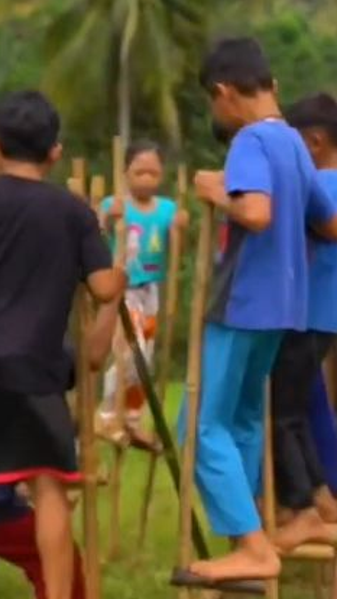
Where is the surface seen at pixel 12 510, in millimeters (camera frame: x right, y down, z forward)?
(-426, 574, 4698)

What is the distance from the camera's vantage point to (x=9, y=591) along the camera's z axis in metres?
6.28

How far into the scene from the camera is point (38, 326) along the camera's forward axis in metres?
4.28

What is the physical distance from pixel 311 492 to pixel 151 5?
24332mm

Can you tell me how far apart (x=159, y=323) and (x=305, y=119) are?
114 inches

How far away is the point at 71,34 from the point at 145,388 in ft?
81.8

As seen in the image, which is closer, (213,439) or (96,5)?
(213,439)

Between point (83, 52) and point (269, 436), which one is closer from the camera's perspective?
point (269, 436)

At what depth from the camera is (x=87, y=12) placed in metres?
29.6

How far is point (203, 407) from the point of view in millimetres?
4750

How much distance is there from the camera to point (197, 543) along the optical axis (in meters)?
5.34

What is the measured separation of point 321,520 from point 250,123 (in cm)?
135

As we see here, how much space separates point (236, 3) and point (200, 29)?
161cm

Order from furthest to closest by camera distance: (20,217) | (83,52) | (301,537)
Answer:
1. (83,52)
2. (301,537)
3. (20,217)

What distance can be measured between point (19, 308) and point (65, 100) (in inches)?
967

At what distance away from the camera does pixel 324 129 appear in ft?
19.0

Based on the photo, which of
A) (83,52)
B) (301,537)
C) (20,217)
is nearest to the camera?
(20,217)

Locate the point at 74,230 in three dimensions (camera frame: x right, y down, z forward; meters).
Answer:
(-0.24, -0.17, 4.31)

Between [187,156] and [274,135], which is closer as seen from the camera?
[274,135]

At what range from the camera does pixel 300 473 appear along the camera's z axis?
5.29 m

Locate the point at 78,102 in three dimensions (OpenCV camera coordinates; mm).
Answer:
(-1495, -3289, 28419)

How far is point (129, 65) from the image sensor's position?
94.3 feet

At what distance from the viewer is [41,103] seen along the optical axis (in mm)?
4389
